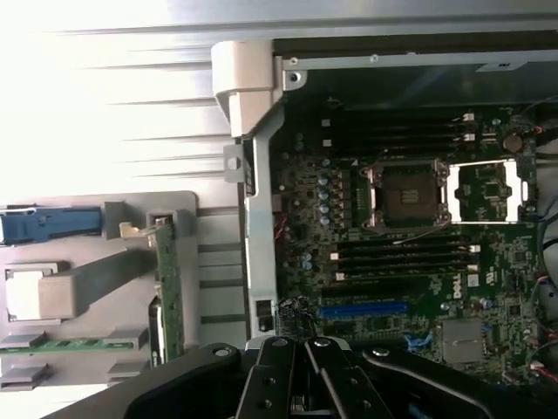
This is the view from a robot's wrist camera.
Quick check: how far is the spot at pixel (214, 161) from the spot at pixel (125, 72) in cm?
13.6 cm.
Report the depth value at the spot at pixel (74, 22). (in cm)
36.4 cm.
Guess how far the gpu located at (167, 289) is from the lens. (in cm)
30.7 cm.
